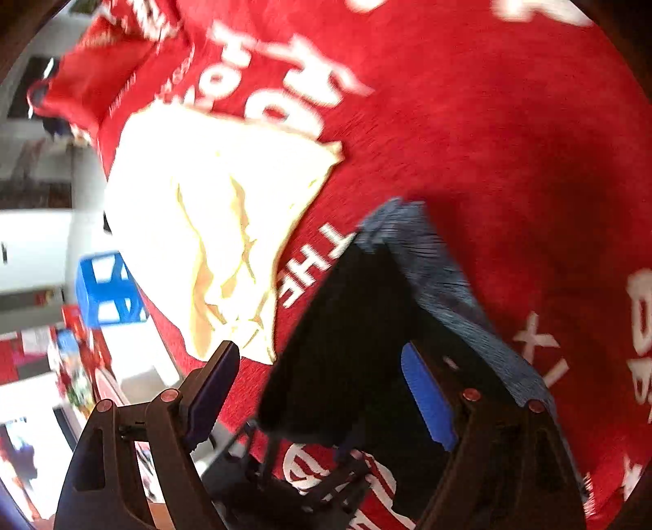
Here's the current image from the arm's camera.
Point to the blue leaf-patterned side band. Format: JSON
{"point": null}
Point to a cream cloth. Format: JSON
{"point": [212, 228]}
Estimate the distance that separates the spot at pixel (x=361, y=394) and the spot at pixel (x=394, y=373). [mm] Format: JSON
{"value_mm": 34}
